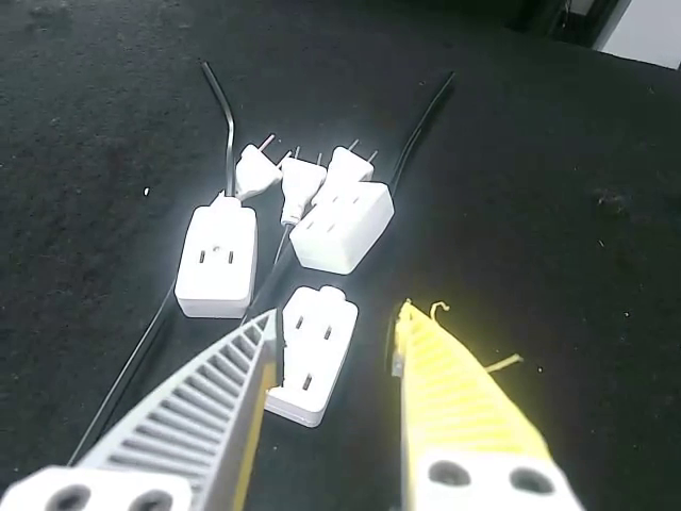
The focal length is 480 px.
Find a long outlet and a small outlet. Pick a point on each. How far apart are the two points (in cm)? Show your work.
Long outlet: pixel (217, 256), depth ≈ 20.3 cm
Small outlet: pixel (313, 362), depth ≈ 17.6 cm
Offset across the image ≈ 5.6 cm
Depth offset = 20.3 - 17.6 = 2.7 cm
Straight-line distance = √(offset across the image² + depth offset²) = √(5.6² + 2.7²) = 6.2 cm
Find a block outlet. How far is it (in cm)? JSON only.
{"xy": [341, 224], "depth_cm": 20.9}
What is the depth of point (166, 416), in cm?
9.2
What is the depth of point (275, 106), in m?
0.30
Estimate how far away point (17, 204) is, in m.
0.24
